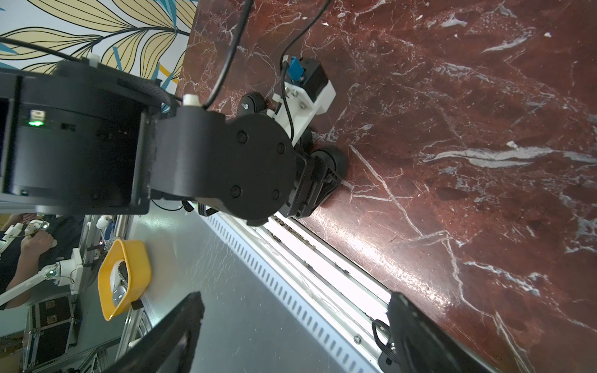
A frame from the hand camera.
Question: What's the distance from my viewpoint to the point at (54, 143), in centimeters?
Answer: about 11.3 cm

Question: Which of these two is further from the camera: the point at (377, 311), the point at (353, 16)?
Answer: the point at (353, 16)

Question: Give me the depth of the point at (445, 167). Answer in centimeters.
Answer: about 24.4 cm

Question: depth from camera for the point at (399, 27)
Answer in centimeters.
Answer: about 28.1 cm

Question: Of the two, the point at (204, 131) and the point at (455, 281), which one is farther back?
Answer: the point at (455, 281)

